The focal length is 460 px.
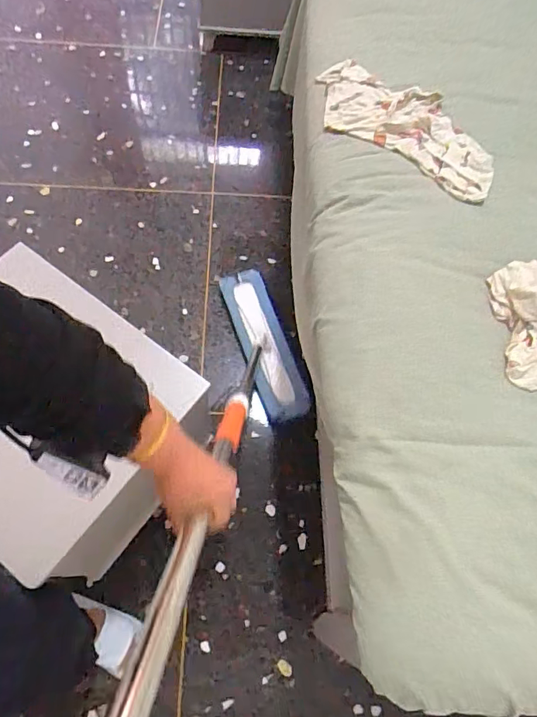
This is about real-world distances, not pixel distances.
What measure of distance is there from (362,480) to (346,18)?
1.127 meters

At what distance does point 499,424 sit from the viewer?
68.5cm

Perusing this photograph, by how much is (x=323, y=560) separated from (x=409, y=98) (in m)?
0.995

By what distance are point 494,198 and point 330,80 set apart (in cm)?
43.6

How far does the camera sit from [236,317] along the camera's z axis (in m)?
1.287

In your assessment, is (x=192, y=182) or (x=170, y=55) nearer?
(x=192, y=182)

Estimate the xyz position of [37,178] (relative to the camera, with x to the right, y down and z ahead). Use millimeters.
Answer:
(-721, -559, 1392)

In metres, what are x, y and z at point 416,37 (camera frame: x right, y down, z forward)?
(0.321, -0.701, 1.013)

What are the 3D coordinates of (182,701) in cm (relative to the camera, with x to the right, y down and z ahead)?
(-17.2, 68.2, 92.9)

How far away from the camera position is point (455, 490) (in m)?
0.645

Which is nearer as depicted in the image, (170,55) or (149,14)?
(170,55)

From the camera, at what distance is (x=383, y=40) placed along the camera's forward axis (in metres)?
1.038

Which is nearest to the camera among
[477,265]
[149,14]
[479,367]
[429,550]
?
[429,550]

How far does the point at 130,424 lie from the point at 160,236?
1.097 m

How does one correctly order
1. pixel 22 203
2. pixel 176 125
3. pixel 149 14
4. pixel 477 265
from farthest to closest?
pixel 149 14, pixel 176 125, pixel 22 203, pixel 477 265

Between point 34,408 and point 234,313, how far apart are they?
3.175 feet

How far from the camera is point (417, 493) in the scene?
2.117ft

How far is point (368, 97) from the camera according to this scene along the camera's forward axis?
3.073 feet

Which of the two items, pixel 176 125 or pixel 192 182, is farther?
pixel 176 125

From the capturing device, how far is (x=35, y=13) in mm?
1574

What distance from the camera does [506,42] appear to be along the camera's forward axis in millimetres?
994

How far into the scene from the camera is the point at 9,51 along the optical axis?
1.551m

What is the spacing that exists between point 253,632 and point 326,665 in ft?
0.530
